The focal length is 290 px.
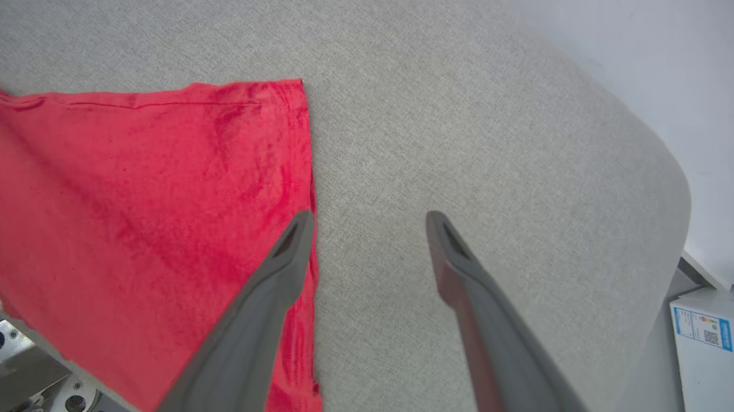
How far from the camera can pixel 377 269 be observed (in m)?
0.23

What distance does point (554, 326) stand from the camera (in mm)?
255

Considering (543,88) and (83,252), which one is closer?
(83,252)

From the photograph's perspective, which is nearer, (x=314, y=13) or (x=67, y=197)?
(x=67, y=197)

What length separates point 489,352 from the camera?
0.206 feet

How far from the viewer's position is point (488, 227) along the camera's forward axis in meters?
0.25

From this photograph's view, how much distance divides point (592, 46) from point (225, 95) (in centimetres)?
51.6

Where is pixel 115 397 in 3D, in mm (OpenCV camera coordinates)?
(-185, 141, 199)

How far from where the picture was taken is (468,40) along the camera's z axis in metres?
0.27

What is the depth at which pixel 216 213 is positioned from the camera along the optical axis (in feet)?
0.69

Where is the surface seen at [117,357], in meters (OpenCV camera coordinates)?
(-0.176, 0.108, 0.193)

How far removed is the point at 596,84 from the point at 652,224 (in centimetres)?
16.3

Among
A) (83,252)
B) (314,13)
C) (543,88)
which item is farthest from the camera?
(543,88)

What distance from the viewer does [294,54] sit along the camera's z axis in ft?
0.75

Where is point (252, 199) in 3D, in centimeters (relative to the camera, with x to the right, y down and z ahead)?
(-8.6, -0.5, 21.3)

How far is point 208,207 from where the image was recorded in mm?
209

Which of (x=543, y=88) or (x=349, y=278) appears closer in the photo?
(x=349, y=278)

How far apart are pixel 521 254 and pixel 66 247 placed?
0.36m

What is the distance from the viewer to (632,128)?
0.31 m

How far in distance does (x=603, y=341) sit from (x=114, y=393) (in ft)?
1.37

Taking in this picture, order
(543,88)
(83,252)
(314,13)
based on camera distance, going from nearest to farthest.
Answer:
(83,252) → (314,13) → (543,88)

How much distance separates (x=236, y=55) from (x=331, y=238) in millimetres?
164

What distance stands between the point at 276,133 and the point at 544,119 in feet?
0.81
